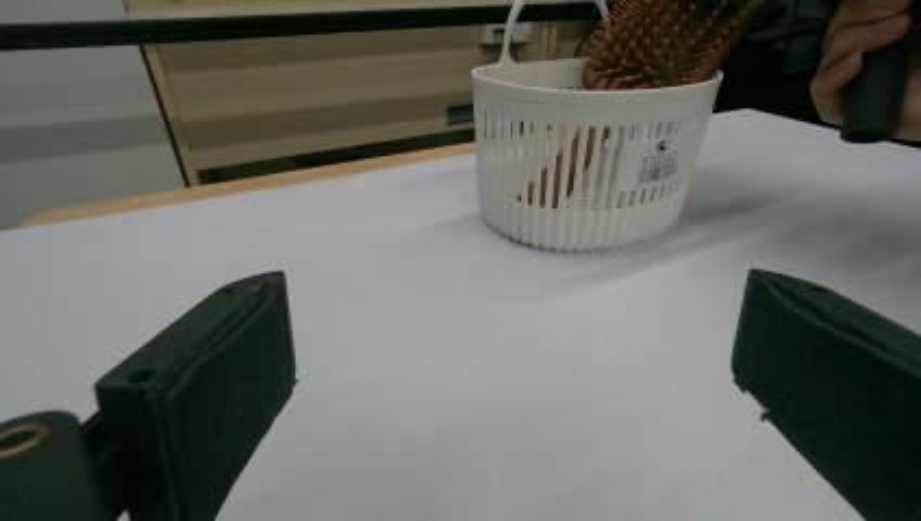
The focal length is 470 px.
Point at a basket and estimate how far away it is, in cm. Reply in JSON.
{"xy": [591, 163], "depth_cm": 26.7}
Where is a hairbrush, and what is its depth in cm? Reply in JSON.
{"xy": [663, 37], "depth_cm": 30.0}
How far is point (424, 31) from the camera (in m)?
1.402
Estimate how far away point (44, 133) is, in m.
1.091
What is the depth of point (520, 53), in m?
1.566
